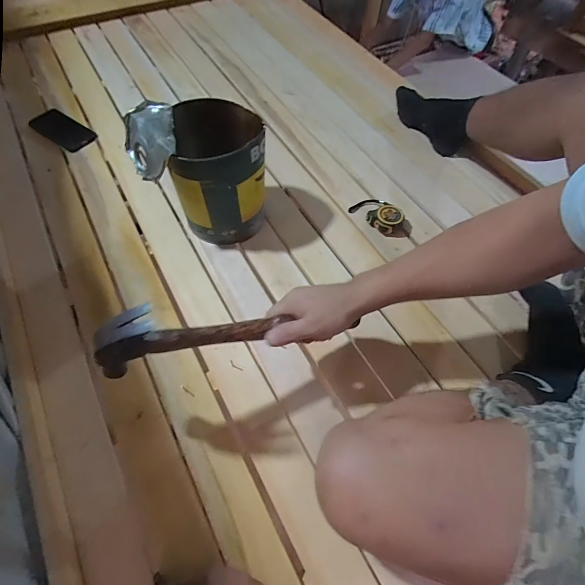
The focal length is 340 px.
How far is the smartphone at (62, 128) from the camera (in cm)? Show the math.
Edge pixels: (37, 115), (87, 145)
Real span across the line of sight ≈ 14.4 cm
Apparent span = √((87 - 37)² + (145 - 115)²) = 58 px
Depth = focal length · real span / apparent span = 340 · 14.4 / 58 = 84.4 cm
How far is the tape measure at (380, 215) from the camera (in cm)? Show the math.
Edge pixels: (353, 205), (396, 231)
Real span across the line of sight ≈ 10.8 cm
Apparent span = √((396 - 353)² + (231 - 205)²) = 50 px
Depth = focal length · real span / apparent span = 340 · 10.8 / 50 = 73.4 cm
